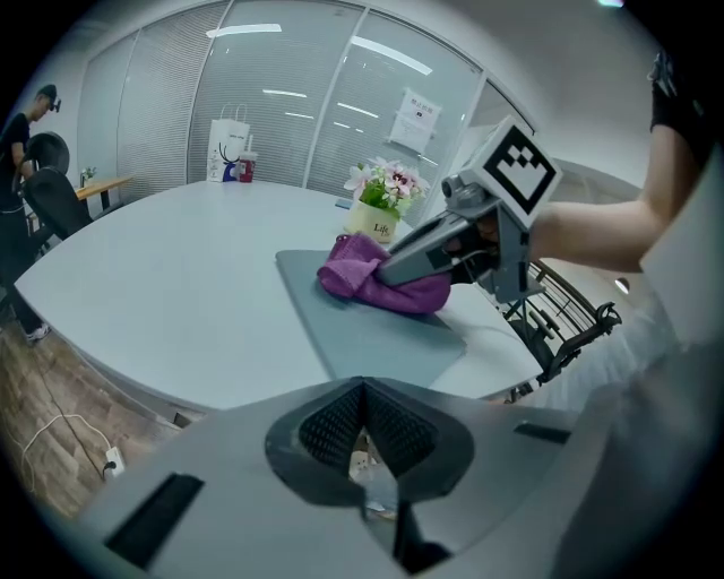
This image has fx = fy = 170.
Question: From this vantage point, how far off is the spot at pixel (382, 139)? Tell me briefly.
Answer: About 106.0 centimetres.

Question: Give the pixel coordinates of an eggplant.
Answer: There isn't an eggplant in this view.

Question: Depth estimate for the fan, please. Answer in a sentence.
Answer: I can't answer that: there isn't a fan in the photo.

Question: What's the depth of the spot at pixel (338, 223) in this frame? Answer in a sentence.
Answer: The spot at pixel (338, 223) sits about 44.2 centimetres away.

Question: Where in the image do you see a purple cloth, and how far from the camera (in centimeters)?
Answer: (373, 279), 18.2 centimetres

